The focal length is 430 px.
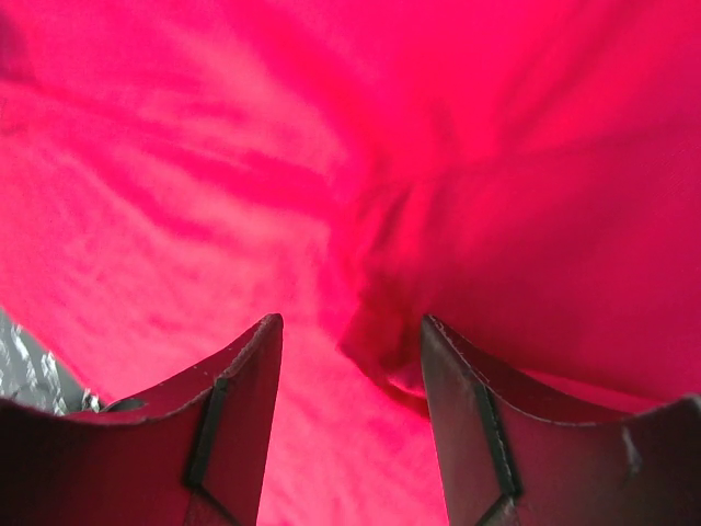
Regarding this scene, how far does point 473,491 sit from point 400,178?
9.4 cm

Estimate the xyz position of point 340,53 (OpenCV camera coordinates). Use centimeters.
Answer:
(-0.5, -7.1, 14.2)

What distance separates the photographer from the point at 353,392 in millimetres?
187

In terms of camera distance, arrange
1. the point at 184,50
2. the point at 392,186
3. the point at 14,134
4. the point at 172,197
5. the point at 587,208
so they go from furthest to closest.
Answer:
1. the point at 14,134
2. the point at 172,197
3. the point at 184,50
4. the point at 392,186
5. the point at 587,208

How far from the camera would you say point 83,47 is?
21.7cm

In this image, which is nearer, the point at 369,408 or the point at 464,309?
the point at 464,309

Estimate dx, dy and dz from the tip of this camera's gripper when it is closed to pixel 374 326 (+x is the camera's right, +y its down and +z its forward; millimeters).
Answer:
(9, 4, 20)

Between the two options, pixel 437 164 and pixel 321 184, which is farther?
pixel 321 184

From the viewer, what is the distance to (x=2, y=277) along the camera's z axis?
381 millimetres

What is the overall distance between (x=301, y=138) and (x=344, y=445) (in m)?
0.138

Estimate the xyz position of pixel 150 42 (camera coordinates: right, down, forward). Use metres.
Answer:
(-0.091, -0.101, 0.189)

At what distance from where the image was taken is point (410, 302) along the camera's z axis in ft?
0.512

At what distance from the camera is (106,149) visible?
233 millimetres

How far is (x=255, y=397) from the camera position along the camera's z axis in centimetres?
11.0

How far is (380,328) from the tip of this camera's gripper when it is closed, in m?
0.022

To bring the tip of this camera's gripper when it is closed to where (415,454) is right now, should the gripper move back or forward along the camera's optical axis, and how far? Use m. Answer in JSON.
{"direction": "forward", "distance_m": 0.029}

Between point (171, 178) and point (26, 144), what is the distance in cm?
15.0

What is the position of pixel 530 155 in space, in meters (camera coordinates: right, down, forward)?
(0.049, -0.031, 0.119)

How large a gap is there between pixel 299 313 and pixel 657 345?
0.131m

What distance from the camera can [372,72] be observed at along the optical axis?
0.137 metres

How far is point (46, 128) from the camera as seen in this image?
0.261 meters

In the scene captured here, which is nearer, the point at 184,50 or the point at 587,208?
the point at 587,208

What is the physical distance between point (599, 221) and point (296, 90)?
109mm

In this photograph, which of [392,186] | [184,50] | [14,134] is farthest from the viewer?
[14,134]

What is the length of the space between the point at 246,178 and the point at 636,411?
0.533 ft

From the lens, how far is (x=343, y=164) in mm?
153

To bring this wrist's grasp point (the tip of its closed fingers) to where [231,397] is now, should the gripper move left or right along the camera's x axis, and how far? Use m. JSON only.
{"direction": "left", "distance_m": 0.024}
